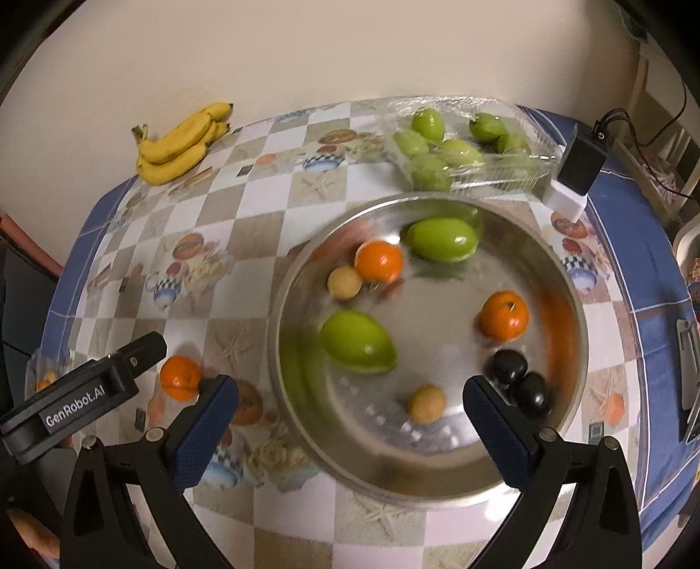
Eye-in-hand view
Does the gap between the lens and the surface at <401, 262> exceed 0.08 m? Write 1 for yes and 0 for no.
1

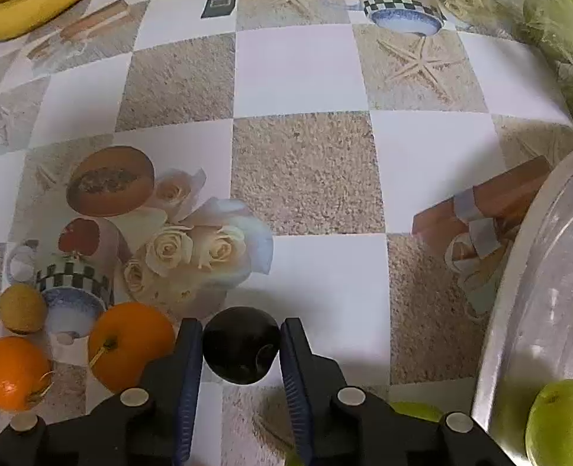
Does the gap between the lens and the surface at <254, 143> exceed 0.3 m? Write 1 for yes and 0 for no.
0

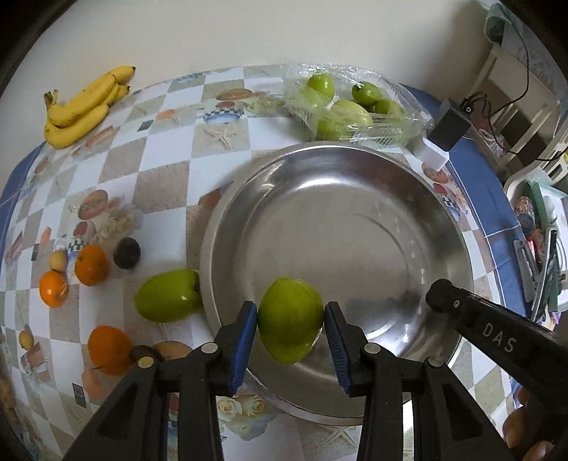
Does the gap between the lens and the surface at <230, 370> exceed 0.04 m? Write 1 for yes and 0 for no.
1

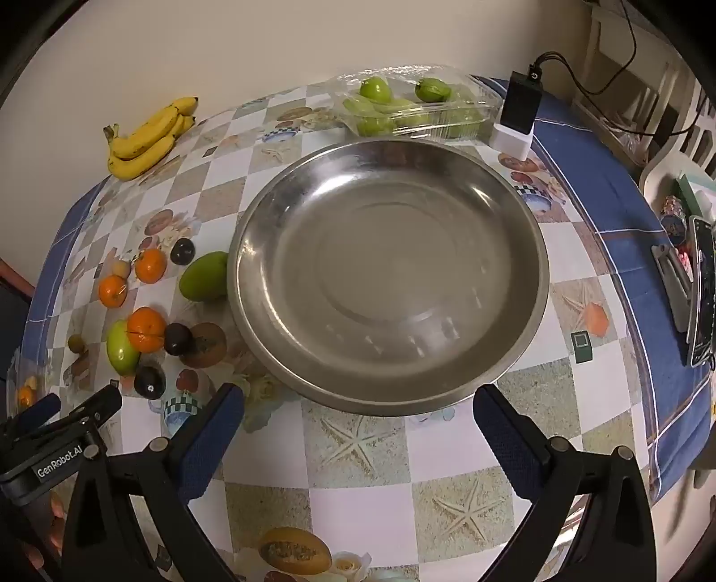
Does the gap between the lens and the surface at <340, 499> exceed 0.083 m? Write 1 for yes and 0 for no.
1

